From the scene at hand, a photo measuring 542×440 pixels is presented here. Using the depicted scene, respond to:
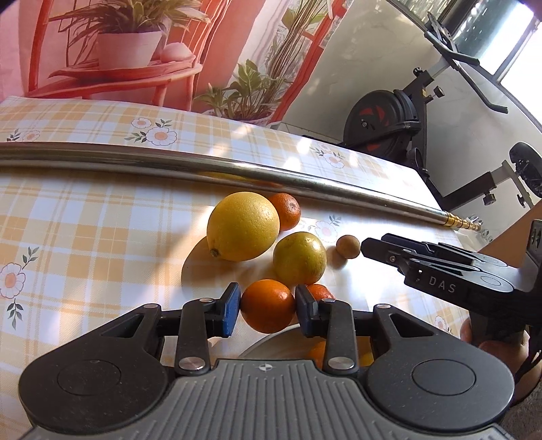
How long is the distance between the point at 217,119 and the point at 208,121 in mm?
16

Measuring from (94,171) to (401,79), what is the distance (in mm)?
1604

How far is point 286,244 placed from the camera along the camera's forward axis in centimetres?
20.6

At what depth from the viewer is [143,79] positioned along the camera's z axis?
429 millimetres

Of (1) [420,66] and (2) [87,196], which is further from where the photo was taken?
(1) [420,66]

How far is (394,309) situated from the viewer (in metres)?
0.088

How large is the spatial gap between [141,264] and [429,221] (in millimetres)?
470

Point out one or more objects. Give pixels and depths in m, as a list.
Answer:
- exercise bike [400,115]: 0.976 m

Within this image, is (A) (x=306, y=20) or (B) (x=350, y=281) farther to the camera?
(A) (x=306, y=20)

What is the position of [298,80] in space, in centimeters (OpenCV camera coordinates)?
(11.9, -54.6, 81.1)

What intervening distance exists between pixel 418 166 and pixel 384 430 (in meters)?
0.882

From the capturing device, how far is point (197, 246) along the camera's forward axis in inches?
8.29

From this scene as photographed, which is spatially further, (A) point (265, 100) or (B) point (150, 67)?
(A) point (265, 100)

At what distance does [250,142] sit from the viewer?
13.11 inches

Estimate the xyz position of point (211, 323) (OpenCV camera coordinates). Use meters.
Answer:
(-0.022, 0.038, 0.096)

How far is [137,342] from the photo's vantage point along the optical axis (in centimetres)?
6.5

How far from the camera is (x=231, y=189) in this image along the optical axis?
0.863 ft

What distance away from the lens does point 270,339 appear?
159 millimetres
